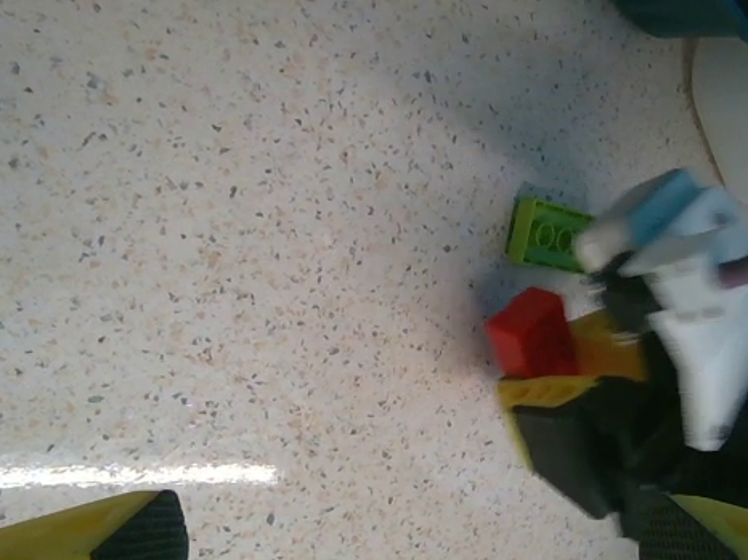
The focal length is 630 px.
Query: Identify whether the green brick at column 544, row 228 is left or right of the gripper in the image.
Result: right
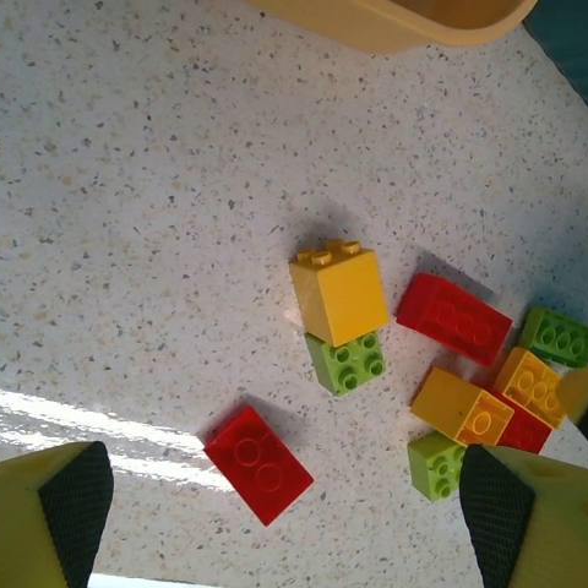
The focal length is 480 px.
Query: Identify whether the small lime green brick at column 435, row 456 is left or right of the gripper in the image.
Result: right
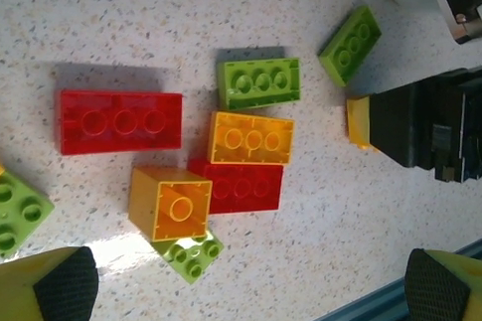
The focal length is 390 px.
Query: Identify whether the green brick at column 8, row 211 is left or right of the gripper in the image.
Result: left
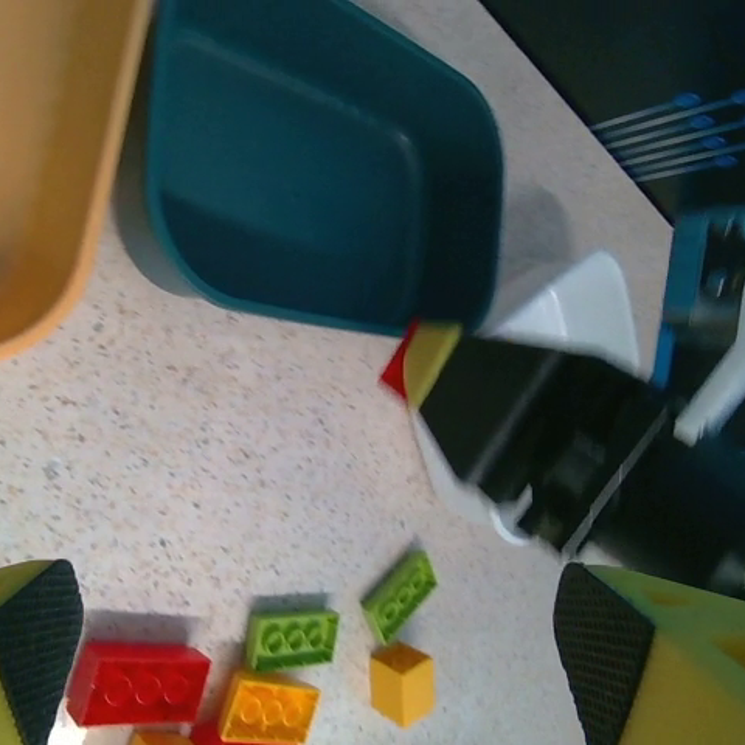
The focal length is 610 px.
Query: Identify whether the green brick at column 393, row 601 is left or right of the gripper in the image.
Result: right
